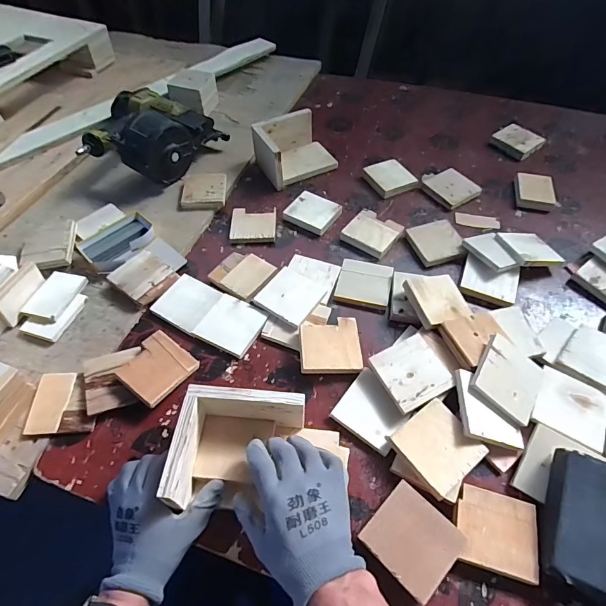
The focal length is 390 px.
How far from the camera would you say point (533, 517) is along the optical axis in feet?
1.51

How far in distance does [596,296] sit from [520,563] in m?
0.45

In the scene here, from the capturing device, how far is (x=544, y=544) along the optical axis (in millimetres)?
442

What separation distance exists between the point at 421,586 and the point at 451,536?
0.194 ft

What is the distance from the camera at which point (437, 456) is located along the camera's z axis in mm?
488

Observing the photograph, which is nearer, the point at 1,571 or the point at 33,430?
the point at 33,430

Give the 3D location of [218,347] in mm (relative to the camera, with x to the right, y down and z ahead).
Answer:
(-132, 70, 609)

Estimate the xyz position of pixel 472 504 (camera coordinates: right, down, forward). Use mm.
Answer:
(203, 241, 468)

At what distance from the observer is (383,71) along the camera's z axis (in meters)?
1.98

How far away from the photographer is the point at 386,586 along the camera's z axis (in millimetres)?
433

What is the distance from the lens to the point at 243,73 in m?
1.12

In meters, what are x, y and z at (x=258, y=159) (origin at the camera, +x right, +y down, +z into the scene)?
(-0.100, -0.321, 0.875)

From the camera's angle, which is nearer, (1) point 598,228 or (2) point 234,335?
(2) point 234,335

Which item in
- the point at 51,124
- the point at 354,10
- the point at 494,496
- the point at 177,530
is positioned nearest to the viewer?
the point at 177,530

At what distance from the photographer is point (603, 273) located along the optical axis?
2.197 feet

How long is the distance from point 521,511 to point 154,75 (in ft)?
4.14

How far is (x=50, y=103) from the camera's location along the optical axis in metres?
0.95

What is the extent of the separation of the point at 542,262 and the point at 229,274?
1.796ft

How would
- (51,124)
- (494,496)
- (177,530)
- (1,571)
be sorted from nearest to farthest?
(177,530)
(494,496)
(51,124)
(1,571)

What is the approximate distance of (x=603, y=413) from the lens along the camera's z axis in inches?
20.79

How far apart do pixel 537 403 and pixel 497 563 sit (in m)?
0.21

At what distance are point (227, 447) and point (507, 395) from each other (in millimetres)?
376

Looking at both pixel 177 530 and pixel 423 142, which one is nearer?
pixel 177 530
